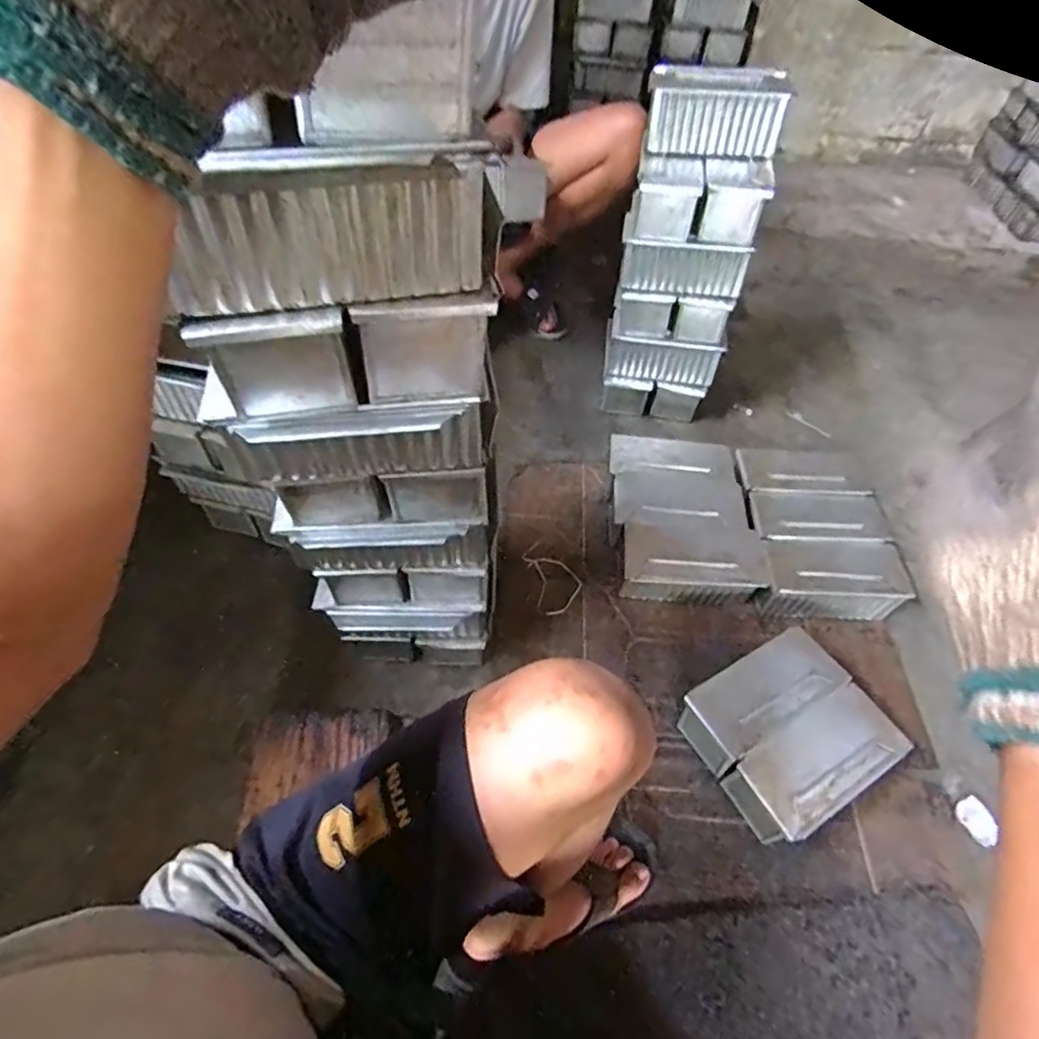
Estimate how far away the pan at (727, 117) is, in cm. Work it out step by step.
Edge pixels: (648, 110), (785, 115)
True size ≈ 20.7 cm
Apparent size = √((785 - 648)² + (115 - 110)²) = 137 px
Focal length ≈ 590 px
Distance = focal length × true size / apparent size = 590 × 20.7 / 137 = 89.1 cm
